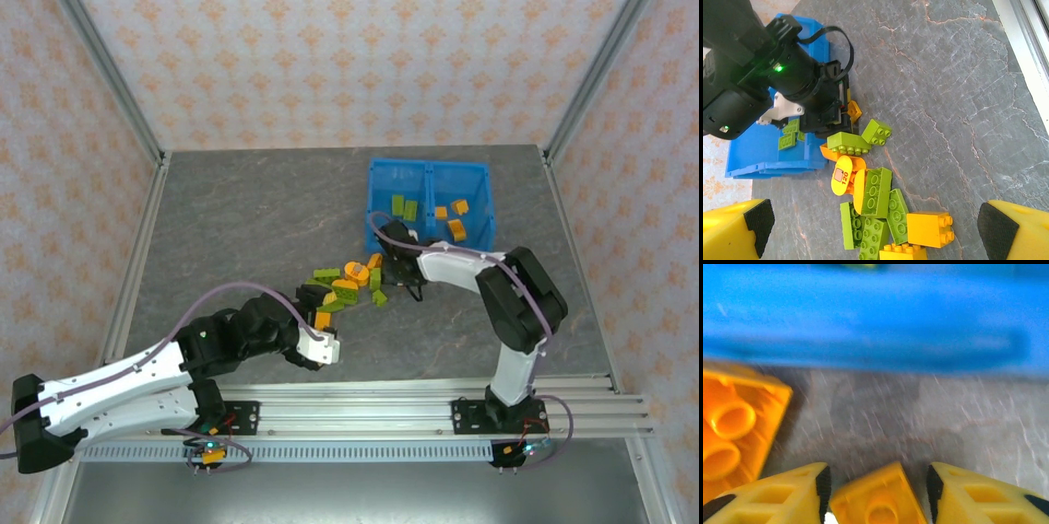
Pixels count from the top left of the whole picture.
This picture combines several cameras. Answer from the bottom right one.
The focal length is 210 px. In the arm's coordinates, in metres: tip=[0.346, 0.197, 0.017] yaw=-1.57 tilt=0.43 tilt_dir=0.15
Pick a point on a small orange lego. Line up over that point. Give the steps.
Small orange lego: pixel (876, 505)
Where the gripper would land: (878, 471)
Gap right in the picture ≈ 0.000 m
Gap up in the picture ≈ -0.007 m
Picture right, in the arm's axes = (cos(yaw), sin(yaw)) = (cos(-1.57), sin(-1.57)) = (0.001, -1.000)
Picture up, in the arm's axes = (-sin(yaw), cos(yaw)) = (1.000, 0.001)
Move = gap right × picture right + gap up × picture up = 0.000 × (0.001, -1.000) + (-0.007) × (1.000, 0.001) = (-0.007, 0.000) m
Target = tip + move = (0.346, 0.197) + (-0.007, 0.000) = (0.339, 0.197) m
Distance to move = √((-0.007)² + 0.000²) = 0.007 m
Lined up to begin with (within 0.02 m)? 0.007 < 0.02, so yes
